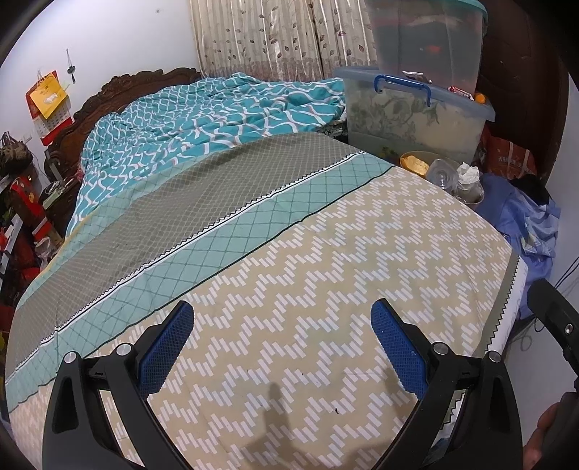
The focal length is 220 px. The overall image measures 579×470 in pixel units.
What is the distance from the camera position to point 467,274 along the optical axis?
207mm

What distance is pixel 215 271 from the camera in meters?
0.267

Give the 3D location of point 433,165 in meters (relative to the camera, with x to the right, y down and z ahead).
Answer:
(0.282, -0.145, 0.330)

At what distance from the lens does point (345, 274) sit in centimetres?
23.8

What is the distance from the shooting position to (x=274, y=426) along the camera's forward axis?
0.464 ft

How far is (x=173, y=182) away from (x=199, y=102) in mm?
1374

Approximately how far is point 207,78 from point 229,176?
1.892 metres

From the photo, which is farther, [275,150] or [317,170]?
[275,150]

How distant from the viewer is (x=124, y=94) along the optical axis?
4.266 feet

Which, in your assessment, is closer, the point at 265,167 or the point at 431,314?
the point at 431,314

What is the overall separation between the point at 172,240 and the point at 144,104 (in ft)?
6.221

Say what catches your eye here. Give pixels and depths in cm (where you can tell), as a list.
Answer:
- bin (474, 197)
- bed (326, 260): 25.5 cm

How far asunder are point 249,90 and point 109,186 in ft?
3.177

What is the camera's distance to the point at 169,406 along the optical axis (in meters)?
0.153

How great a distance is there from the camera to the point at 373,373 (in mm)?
163

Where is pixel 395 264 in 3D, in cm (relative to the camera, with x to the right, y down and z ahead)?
(13.2, 2.6, 23.9)

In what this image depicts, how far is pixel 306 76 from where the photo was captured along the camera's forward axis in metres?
1.194

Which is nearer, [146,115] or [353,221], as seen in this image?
[353,221]
